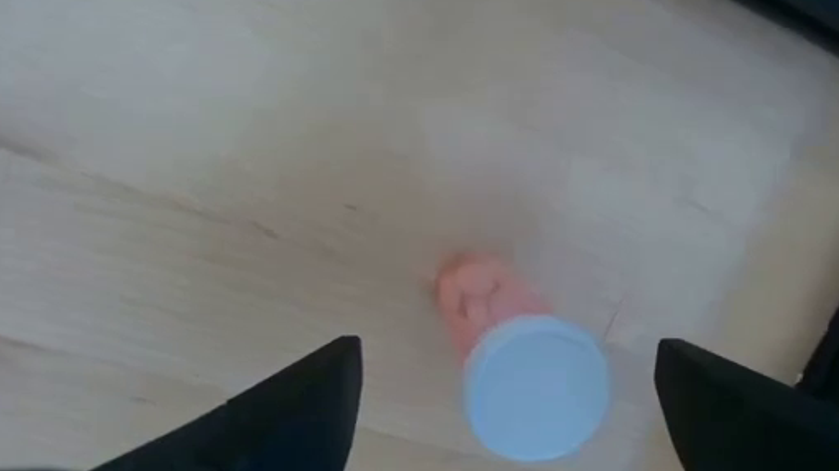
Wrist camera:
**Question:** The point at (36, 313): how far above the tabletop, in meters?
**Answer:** 0.000m

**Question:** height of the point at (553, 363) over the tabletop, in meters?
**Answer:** 0.058m

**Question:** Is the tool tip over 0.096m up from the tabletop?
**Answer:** Nope

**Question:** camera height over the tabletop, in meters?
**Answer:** 0.138m

